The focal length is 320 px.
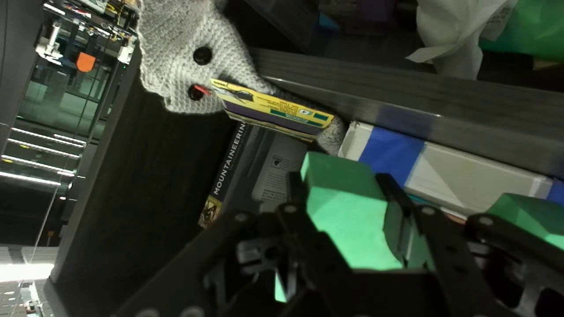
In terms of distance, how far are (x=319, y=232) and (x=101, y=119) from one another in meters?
5.256

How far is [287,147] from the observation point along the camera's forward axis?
1.724 ft

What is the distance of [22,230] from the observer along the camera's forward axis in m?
4.380

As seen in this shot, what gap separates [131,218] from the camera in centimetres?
47.1

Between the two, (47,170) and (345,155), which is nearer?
(345,155)

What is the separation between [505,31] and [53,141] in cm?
532.3

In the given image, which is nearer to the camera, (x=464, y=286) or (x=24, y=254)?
(x=464, y=286)

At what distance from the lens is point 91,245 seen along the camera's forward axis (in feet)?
1.444

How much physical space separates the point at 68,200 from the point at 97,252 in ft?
16.764

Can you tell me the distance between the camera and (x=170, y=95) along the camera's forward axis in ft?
1.140

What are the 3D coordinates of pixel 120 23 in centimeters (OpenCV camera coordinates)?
(-211.4, -176.1, 422.6)

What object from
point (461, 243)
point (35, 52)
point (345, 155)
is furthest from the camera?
point (35, 52)

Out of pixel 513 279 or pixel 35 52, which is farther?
pixel 35 52

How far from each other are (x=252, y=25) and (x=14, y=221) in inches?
211.39

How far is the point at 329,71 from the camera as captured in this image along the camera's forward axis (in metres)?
0.239

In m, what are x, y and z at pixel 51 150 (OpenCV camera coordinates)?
(-3.185, -0.106, 4.459)

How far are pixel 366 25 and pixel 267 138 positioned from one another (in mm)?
258

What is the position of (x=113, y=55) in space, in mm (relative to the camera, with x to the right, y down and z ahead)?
(-2321, -1412, 4434)

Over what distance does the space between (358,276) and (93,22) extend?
4972mm

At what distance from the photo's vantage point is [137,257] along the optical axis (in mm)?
497

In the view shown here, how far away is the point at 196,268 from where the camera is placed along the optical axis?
0.091m

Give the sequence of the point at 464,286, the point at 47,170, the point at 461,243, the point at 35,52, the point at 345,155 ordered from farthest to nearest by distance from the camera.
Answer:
the point at 47,170 → the point at 35,52 → the point at 345,155 → the point at 461,243 → the point at 464,286

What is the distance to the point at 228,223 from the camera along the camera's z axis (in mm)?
113
